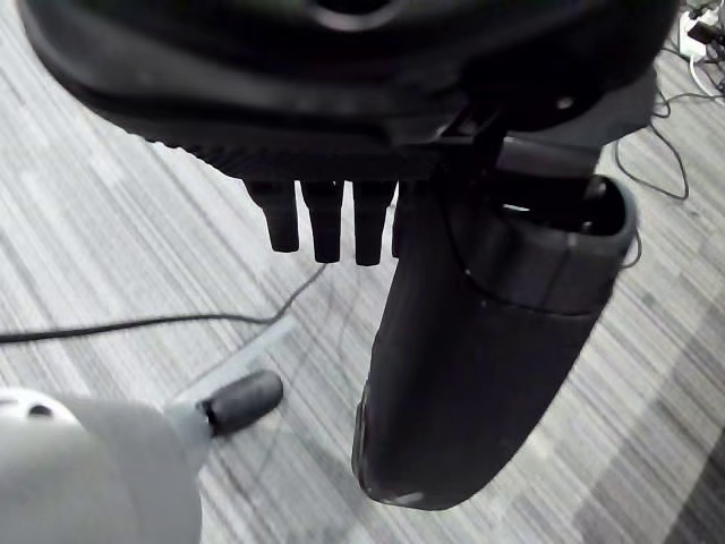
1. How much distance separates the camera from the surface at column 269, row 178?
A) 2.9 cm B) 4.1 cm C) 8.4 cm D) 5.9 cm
C
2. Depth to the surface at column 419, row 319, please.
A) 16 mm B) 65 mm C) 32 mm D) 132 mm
B
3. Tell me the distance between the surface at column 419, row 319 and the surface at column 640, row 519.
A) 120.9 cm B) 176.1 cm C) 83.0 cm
C
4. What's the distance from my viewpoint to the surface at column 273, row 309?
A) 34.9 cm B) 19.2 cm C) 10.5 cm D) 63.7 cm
D
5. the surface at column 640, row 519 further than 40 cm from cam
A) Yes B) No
A
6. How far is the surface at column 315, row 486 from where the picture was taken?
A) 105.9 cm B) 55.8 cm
B
